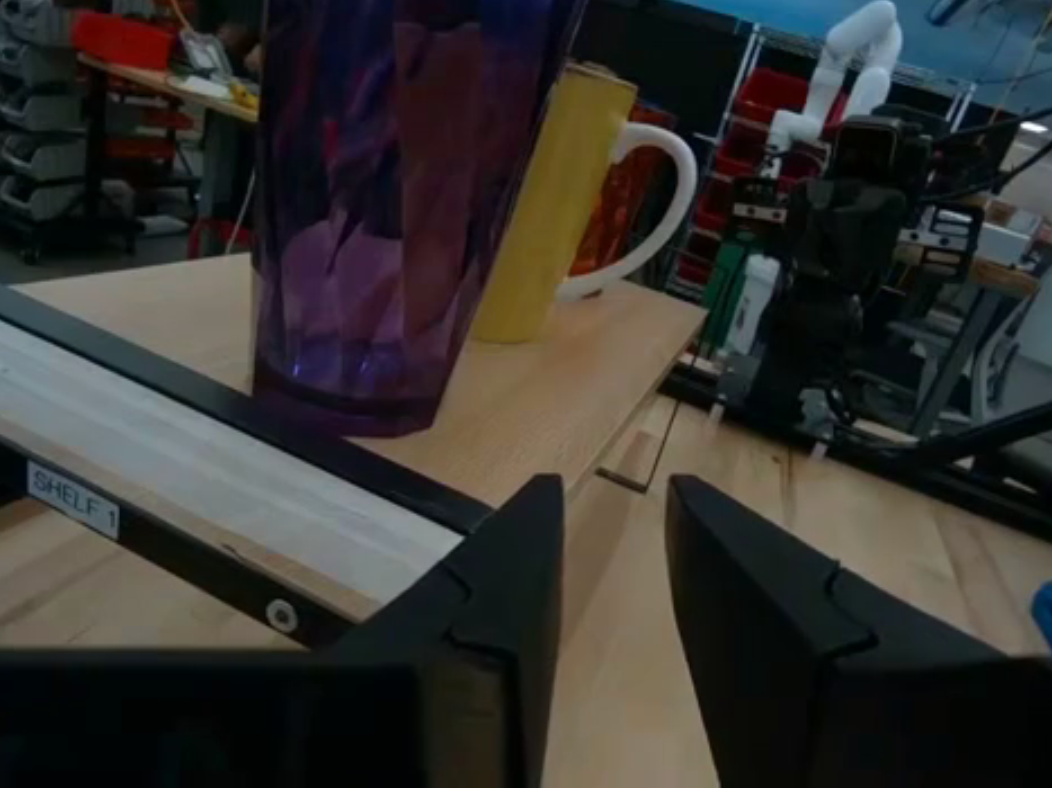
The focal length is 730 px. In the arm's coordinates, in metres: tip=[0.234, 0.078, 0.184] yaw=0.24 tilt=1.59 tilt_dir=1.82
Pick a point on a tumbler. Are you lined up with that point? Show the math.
Tumbler: pixel (406, 181)
Where the gripper would land if lowered vertically: (533, 778)
Gap right in the picture ≈ -0.061 m
Gap up in the picture ≈ 0.104 m
Picture right, in the arm's axes = (cos(yaw), sin(yaw)) = (cos(0.24), sin(0.24)) = (0.971, 0.238)
Picture up, in the arm's axes = (-sin(yaw), cos(yaw)) = (-0.238, 0.971)
Move = gap right · picture right + gap up · picture up = -0.061 · (0.971, 0.238) + 0.104 · (-0.238, 0.971) = (-0.084, 0.086) m
New position = tip + move = (0.234, 0.078) + (-0.084, 0.086) = (0.150, 0.164) m
Length of the move = √((-0.084)² + 0.086²) = 0.120 m
Lined up (within 0.02 m)? 0.120 ≥ 0.02, so no
